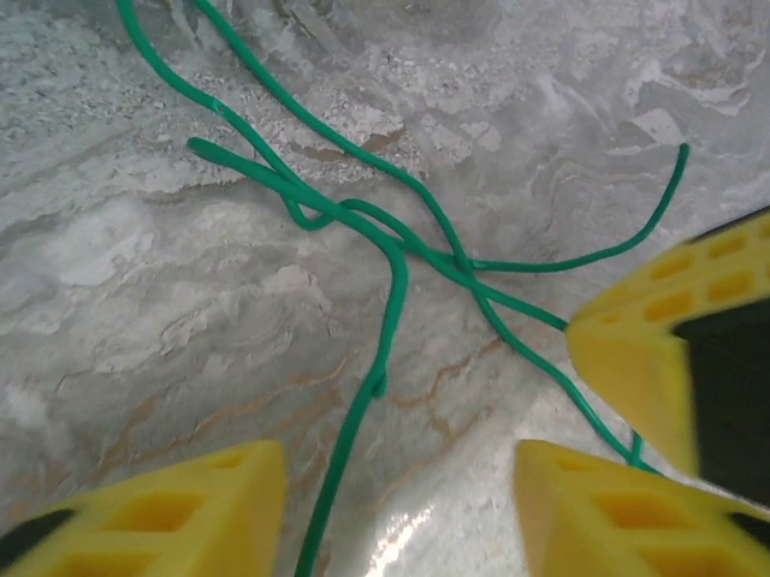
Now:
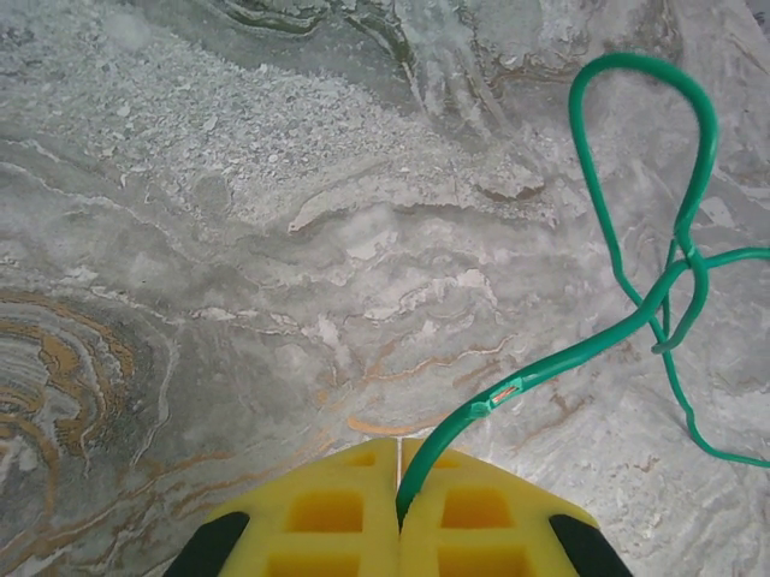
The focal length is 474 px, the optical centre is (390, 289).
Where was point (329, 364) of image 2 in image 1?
[30, 459]
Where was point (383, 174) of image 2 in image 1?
[124, 151]
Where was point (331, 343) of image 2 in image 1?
[34, 425]
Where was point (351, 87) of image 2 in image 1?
[59, 23]
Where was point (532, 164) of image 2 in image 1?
[383, 100]
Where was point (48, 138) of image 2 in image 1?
out of view
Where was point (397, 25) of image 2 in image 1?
out of view
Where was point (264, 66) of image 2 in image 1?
out of view
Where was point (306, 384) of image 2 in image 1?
out of view
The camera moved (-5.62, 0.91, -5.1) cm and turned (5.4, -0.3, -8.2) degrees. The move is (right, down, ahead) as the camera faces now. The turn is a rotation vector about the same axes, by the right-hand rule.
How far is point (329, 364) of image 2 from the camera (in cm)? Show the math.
Match in image 1: (30, 459)
Lens distortion: small
Without the rotation = (30, 459) rotated by (-5.4, 0.3, 8.2) degrees = (-3, 455)
Shift in x = -3 - 329 = -332 px
Pixels from centre = -3 - 390 = -393 px
Depth = (focal length * move right - pixels from centre * move ahead) / shift = (474 * (-5.62) - (-393) * (-5.1)) / (-332) = (-2663.88 - 2004.3) / (-332) = -4668.18 / (-332) = 14.1 cm
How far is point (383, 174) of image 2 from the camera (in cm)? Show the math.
Match in image 1: (124, 151)
Lens distortion: small
Without the rotation = (124, 151) rotated by (-5.4, 0.3, 8.2) degrees = (153, 164)
Shift in x = 153 - 383 = -230 px
Pixels from centre = 153 - 390 = -237 px
Depth = (focal length * move right - pixels from centre * move ahead) / shift = (474 * (-5.62) - (-237) * (-5.1)) / (-230) = (-2663.88 - 1208.7) / (-230) = -3872.58 / (-230) = 16.8 cm
